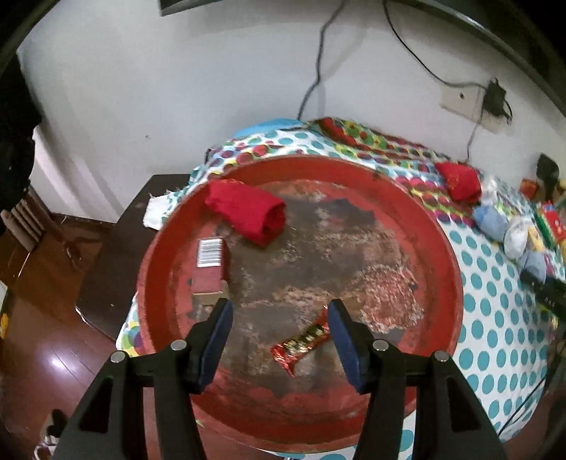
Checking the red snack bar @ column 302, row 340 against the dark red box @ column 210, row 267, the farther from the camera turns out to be the dark red box.
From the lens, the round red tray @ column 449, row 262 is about 174 millimetres away.
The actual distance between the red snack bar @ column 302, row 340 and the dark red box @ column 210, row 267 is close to 105 millimetres.
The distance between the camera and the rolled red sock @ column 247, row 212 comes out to 213 millimetres.
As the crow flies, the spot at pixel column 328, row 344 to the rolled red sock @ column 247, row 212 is 147 millimetres.
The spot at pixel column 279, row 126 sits 354 millimetres from the camera.
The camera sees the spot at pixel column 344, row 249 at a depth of 233 millimetres.
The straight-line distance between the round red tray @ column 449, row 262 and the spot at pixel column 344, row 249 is 121 millimetres.
